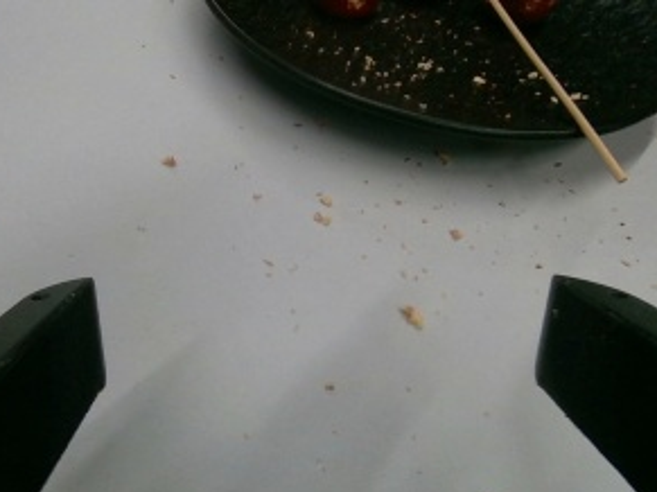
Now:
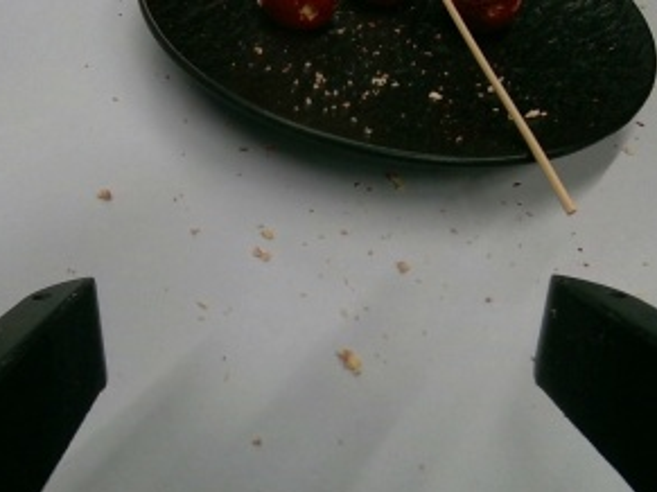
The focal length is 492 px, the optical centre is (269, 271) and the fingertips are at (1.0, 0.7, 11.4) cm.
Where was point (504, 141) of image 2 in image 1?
[550, 118]
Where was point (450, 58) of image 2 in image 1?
[489, 48]
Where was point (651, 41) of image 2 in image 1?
out of view
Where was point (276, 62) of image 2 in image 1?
[328, 45]
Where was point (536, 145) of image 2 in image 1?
[584, 120]
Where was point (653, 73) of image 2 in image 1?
out of view
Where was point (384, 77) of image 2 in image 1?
[430, 63]
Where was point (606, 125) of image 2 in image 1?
[646, 107]
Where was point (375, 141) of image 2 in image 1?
[430, 113]
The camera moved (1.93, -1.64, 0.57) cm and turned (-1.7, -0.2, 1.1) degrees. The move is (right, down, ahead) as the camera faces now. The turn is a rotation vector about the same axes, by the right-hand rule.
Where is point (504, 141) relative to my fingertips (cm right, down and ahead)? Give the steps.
Match in image 1: (550, 118)
Lens distortion: small
Without the rotation = (550, 118) rotated by (1.7, 0.2, -1.1) degrees = (552, 96)
Disparity in x = 552 - 504 = 48 px
Pixels from centre = 552 - 269 = 283 px
Depth = (focal length * move right - pixels from centre * move ahead) / disparity = (492 * 1.93 - 283 * 0.57) / 48 = (949.56 - 161.31) / 48 = 788.25 / 48 = 16.4 cm
Right of the camera = (x - centre x) * depth / focal length = (504 - 269) * 16.4 / 492 = 7.8 cm
Down from the camera = (y - centre y) * depth / focal length = (141 - 271) * 16.4 / 492 = -4.3 cm
Offset = (right, down, depth) - fingertips = (7.8, -4.3, 16.4) - (1.0, 0.7, 11.4) = (6.8, -5.0, 5.0) cm
Between the fingers? no
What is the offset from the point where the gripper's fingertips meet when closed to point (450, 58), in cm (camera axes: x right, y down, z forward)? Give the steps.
Match in image 1: (489, 48)
Lens distortion: small
Without the rotation = (489, 48) rotated by (1.7, 0.2, -1.1) degrees = (490, 25)
Disparity in x = 490 - 450 = 40 px
Pixels from centre = 490 - 269 = 221 px
Depth = (focal length * move right - pixels from centre * move ahead) / disparity = (492 * 1.93 - 221 * 0.57) / 40 = (949.56 - 125.97) / 40 = 823.59 / 40 = 20.6 cm
Right of the camera = (x - centre x) * depth / focal length = (450 - 269) * 20.6 / 492 = 7.6 cm
Down from the camera = (y - centre y) * depth / focal length = (58 - 271) * 20.6 / 492 = -8.9 cm
Offset = (right, down, depth) - fingertips = (7.6, -8.9, 20.6) - (1.0, 0.7, 11.4) = (6.6, -9.6, 9.2) cm
Between the fingers? no
